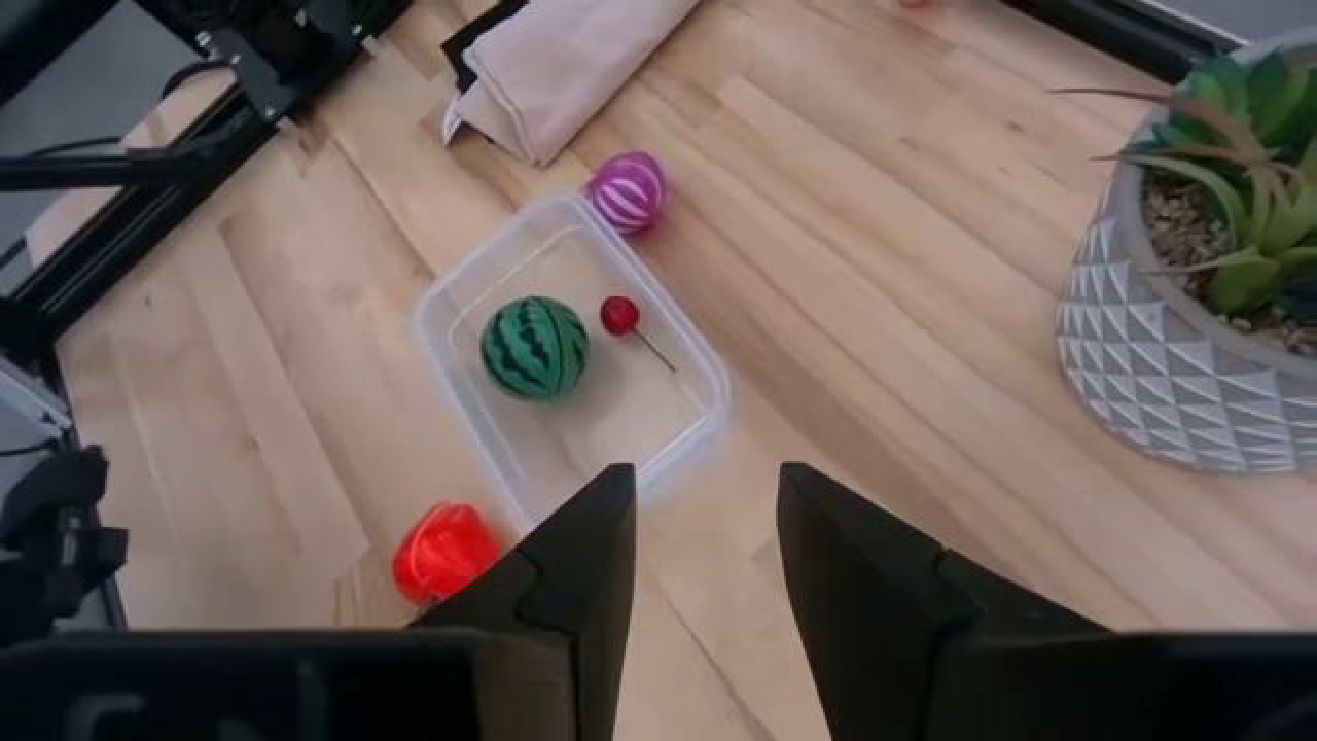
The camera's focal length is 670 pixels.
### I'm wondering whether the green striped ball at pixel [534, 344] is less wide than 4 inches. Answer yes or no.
yes

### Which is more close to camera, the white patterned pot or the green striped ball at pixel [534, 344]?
the white patterned pot

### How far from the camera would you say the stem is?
approximately 15.9 inches

